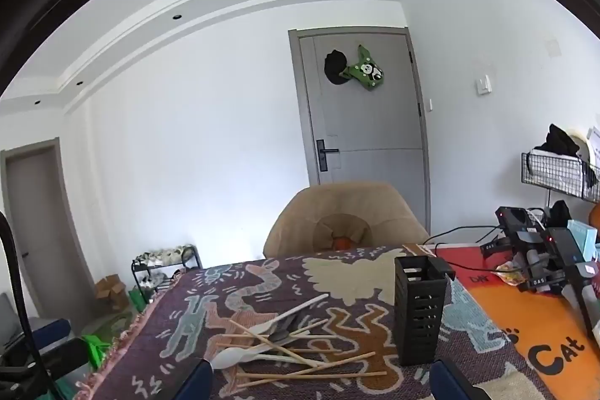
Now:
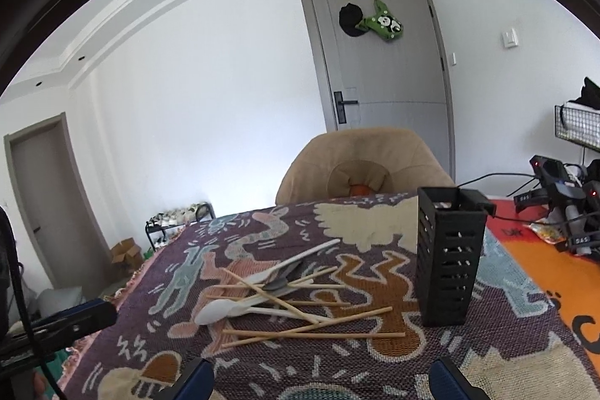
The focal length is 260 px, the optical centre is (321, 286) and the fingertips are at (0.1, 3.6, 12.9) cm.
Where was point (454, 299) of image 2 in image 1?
[425, 343]
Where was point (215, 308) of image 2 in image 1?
[228, 356]
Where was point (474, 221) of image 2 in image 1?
[438, 287]
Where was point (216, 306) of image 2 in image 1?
[229, 354]
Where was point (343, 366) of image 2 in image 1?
[340, 398]
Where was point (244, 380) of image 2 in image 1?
out of view
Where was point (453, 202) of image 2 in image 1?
[422, 268]
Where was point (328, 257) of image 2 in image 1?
[319, 310]
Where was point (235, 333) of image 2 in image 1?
[247, 376]
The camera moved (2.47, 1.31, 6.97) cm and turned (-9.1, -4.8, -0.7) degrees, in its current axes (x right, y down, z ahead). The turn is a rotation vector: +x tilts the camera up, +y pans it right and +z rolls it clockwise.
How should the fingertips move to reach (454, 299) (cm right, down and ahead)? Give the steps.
Same point in image 1: (425, 343)
Lens distortion: too large to triangulate
Depth by eye ≈ 22.1 cm
Right of the camera ≈ 12.5 cm
Down from the camera ≈ 1.3 cm
Offset = (right, down, depth) − fingertips = (12.5, 1.3, 22.1) − (0.1, 3.6, 12.9) = (12.4, -2.3, 9.2) cm
Would the fingertips close on that exact spot? no
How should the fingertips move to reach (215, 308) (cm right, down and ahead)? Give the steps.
Same point in image 1: (228, 356)
Lens distortion: small
Without the rotation = (228, 356) rotated by (9.1, 4.8, 0.7) degrees = (254, 311)
Disparity in x = 254 − 215 = 39 px
Pixels from centre = 254 − 321 = -67 px
Depth = (focal length × move right − pixels from centre × move ahead) ÷ disparity = (260 × 2.47 − (-67) × 6.97) ÷ 39 = (642.2 − (-466.99)) ÷ 39 = 1109.19 ÷ 39 = 28.4 cm
Right of the camera ≈ -12.3 cm
Down from the camera ≈ 2.6 cm
Offset = (right, down, depth) − fingertips = (-12.3, 2.6, 28.4) − (0.1, 3.6, 12.9) = (-12.4, -1.0, 15.5) cm
Would the fingertips close on that exact spot? no
